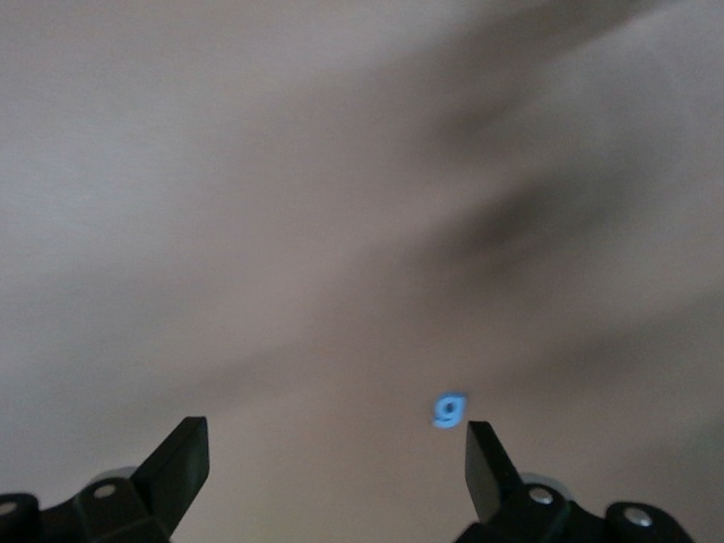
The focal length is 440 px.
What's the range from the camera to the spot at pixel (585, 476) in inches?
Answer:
17.7 inches
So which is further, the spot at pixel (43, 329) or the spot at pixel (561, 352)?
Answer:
the spot at pixel (561, 352)
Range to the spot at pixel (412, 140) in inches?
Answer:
13.2 inches
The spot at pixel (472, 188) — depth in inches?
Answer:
13.8 inches
